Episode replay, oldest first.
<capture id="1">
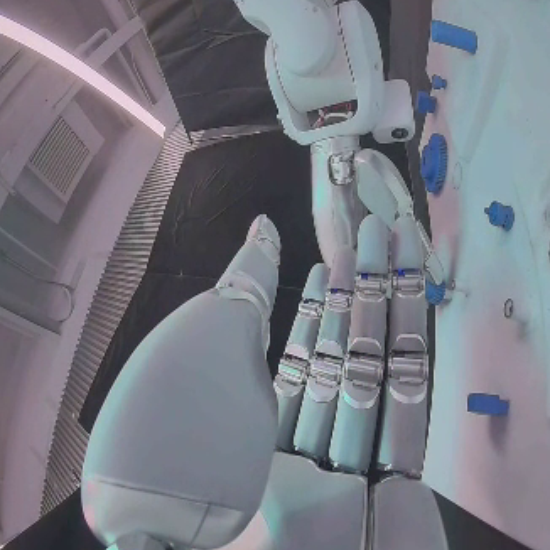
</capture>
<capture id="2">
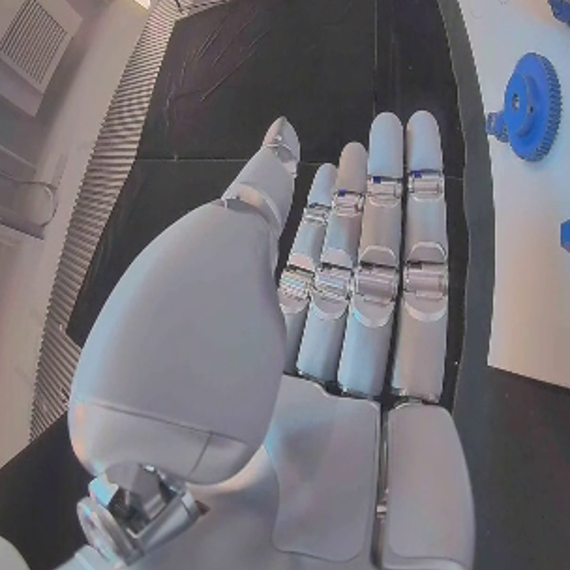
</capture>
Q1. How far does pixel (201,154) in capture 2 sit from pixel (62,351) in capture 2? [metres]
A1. approx. 1.2 meters

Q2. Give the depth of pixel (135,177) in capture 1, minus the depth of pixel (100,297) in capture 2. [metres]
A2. 0.8 meters

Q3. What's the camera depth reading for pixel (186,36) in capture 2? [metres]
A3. approx. 1.0 meters

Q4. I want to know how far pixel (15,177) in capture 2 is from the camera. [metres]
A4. approx. 1.2 meters

